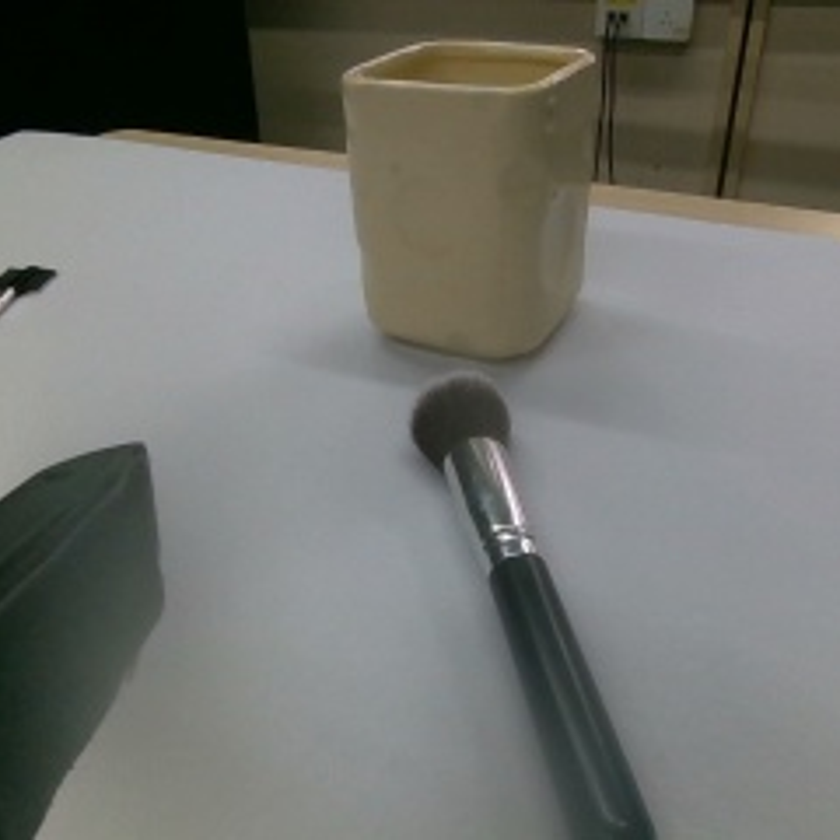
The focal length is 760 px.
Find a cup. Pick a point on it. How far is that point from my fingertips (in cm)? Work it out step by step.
Where the fingertips would meet: pixel (513, 477), depth: about 11.2 cm
Cup: pixel (474, 113), depth: about 25.4 cm
Forward = object depth - fingertip depth = 25.4 - 11.2 = 14.2 cm
Right of the fingertips: about -0.1 cm
Down from the fingertips: about -11.1 cm
Distance = sqrt(forward^2 + right^2 + down^2) = sqrt(14.2^2 + (-0.1)^2 + (-11.1)^2) = 18.0 cm
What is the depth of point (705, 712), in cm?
18.2
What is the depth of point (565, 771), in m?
0.161
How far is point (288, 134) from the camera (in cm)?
179.2
